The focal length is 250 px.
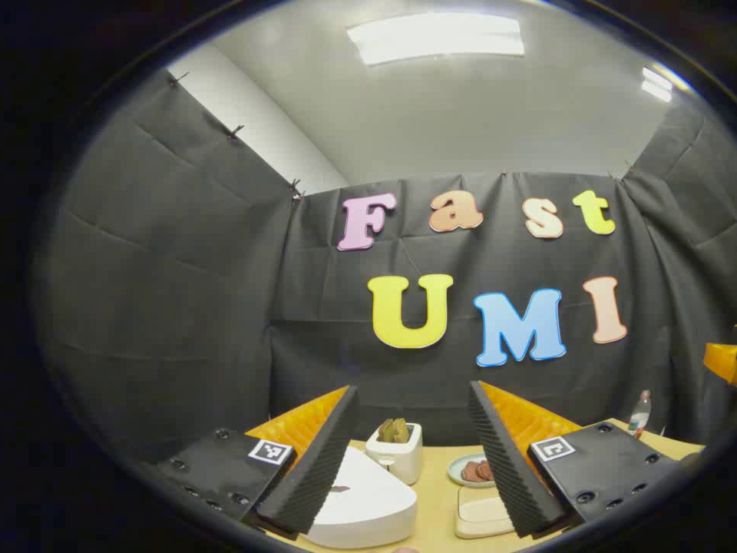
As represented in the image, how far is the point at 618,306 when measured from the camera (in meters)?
0.54

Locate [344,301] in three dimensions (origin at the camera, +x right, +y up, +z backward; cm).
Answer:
(-11.1, -12.7, -109.8)

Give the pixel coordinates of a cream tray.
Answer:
(482, 514)

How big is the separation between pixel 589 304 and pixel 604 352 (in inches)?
8.71

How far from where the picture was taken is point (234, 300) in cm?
101.6

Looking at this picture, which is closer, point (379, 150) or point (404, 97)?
point (404, 97)

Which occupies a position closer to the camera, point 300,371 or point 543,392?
point 543,392

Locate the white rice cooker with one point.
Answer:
(362, 499)

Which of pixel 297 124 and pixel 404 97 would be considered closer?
pixel 404 97

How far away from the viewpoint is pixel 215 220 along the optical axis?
0.95m

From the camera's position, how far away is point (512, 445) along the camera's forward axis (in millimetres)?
67

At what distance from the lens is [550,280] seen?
0.75m

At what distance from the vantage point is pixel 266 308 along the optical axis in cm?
118.4

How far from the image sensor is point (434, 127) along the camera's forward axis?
212.3cm

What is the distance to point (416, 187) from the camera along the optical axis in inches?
49.13

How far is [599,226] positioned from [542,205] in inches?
11.79

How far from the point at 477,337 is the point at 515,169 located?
2.73 metres

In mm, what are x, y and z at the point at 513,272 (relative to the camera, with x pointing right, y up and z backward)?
(565, 21, -842)

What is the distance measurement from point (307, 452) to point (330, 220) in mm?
1370
